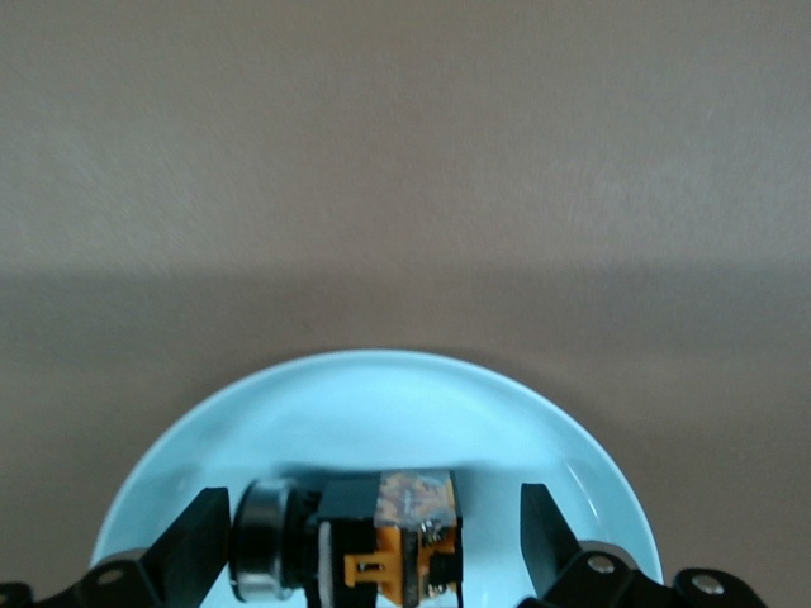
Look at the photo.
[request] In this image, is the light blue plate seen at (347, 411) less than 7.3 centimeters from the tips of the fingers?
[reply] yes
